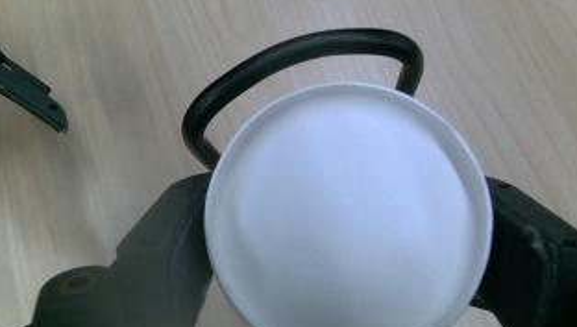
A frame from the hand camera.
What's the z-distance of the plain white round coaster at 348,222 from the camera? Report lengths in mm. 77 mm.
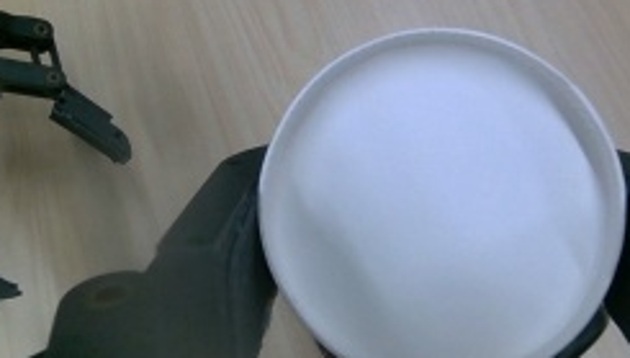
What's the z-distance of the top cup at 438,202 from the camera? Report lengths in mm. 81 mm.
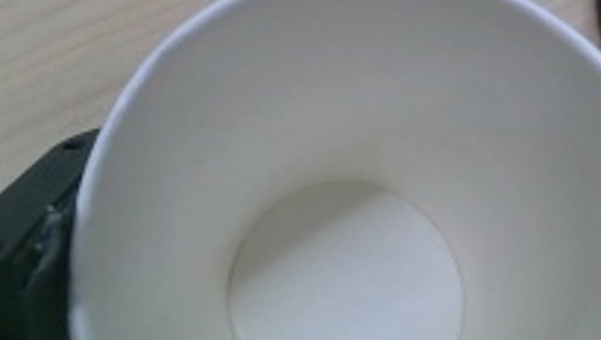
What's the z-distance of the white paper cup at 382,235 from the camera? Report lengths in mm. 147 mm.
